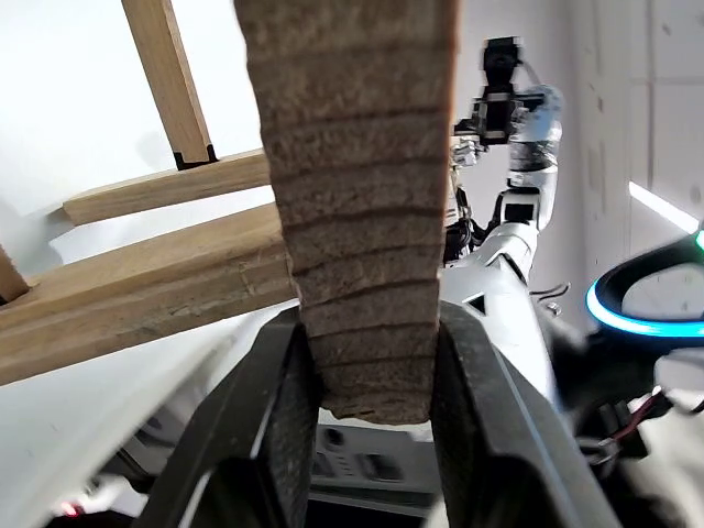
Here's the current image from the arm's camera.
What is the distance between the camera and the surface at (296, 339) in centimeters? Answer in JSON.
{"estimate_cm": 7.2}

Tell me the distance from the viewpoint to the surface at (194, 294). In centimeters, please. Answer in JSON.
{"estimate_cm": 11.7}

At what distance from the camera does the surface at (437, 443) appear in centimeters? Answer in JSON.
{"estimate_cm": 7.5}

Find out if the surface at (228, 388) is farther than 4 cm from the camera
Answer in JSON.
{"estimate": true}

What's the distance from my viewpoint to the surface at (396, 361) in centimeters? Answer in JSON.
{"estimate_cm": 7.6}

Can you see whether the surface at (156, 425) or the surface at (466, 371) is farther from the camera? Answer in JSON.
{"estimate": "surface at (156, 425)"}

